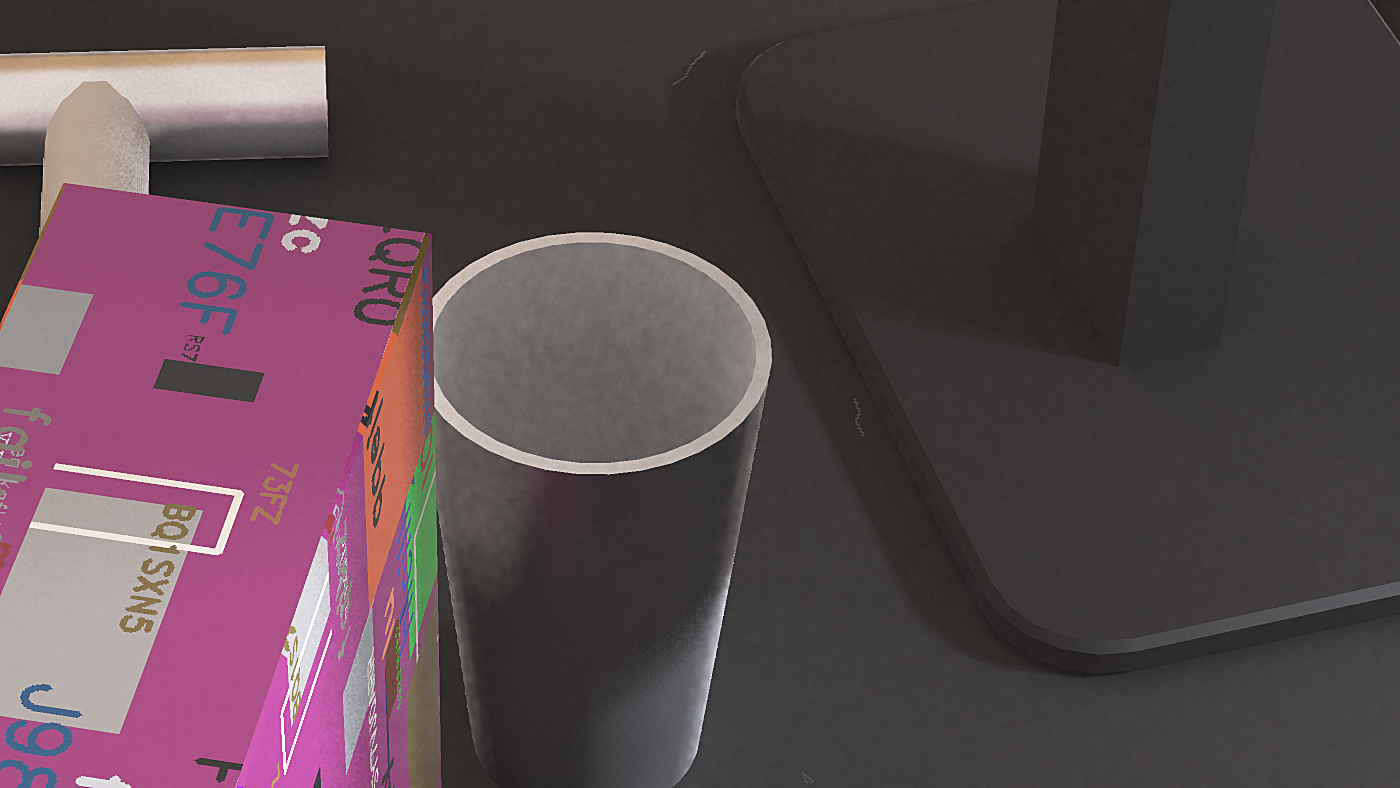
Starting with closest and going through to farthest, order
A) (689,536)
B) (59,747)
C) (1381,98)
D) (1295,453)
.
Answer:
(59,747) → (689,536) → (1295,453) → (1381,98)

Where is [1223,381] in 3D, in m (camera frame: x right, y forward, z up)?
(0.120, 0.911, 0.003)

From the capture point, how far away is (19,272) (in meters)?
0.939

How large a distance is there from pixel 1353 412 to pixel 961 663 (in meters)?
0.117

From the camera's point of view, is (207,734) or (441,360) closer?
(207,734)

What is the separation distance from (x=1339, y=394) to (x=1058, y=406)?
65 millimetres

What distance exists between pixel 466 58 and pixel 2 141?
12.2 cm

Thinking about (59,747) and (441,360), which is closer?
(59,747)

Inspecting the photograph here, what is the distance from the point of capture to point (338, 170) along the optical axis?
97.0 cm

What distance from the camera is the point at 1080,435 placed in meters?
0.896

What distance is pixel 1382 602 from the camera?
0.866 metres

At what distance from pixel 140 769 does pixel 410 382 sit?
98mm

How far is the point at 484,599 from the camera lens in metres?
0.781

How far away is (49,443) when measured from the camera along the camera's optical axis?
55.5 centimetres

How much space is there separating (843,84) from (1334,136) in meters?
0.121

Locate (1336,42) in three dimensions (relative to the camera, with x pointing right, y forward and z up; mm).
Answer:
(160, 1004, 89)

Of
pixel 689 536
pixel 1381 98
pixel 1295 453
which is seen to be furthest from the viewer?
pixel 1381 98

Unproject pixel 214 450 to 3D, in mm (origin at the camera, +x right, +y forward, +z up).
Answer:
(-68, 555, -8)

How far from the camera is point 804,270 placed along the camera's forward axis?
0.949m

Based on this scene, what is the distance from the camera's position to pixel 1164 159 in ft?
2.862

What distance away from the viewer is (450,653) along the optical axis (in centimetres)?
85.5

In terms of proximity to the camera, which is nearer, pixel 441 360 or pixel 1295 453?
pixel 441 360

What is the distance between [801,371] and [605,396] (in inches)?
4.72
